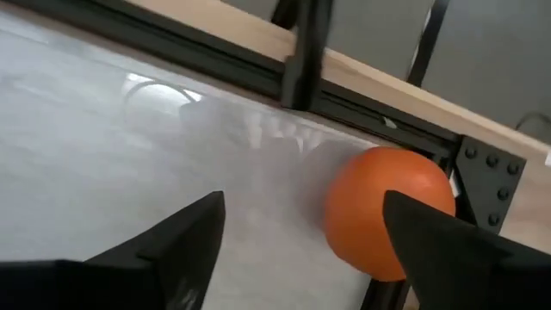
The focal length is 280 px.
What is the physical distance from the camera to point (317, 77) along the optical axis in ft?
0.516

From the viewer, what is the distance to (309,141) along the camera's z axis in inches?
7.63

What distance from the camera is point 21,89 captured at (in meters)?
0.158

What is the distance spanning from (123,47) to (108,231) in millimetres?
114

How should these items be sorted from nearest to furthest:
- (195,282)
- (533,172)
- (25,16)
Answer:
(195,282) < (25,16) < (533,172)

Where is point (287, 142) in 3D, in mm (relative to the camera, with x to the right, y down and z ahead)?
(5, -9, 191)

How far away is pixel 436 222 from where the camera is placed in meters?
0.077

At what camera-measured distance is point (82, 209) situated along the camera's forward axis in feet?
0.563

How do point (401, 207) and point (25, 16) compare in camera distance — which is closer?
point (401, 207)

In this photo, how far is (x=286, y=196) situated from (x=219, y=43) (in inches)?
4.21

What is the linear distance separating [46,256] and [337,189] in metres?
0.183

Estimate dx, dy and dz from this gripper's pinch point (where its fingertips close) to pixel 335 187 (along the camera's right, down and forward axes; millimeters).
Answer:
(23, 0, 60)

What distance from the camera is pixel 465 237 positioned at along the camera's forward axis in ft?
0.223

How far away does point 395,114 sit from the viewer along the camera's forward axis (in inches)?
7.42

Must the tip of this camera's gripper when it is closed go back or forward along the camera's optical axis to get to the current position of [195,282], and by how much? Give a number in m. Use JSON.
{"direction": "back", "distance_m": 0.030}

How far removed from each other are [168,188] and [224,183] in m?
0.036

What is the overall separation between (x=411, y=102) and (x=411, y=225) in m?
0.144

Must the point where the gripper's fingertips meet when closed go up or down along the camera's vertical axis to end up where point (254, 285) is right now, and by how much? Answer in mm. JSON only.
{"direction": "down", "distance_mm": 74}

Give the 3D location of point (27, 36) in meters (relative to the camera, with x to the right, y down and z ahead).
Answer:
(-0.141, -0.067, 0.155)

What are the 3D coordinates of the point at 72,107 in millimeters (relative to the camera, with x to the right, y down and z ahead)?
(-122, -29, 164)

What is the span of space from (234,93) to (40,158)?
12.1cm

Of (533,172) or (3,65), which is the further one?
(533,172)

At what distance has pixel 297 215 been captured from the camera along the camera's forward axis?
7.82 inches

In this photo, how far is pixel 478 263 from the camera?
0.062 metres

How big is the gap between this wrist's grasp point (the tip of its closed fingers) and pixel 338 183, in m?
0.063

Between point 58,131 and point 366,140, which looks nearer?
point 58,131

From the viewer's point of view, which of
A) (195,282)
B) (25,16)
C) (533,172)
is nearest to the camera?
(195,282)
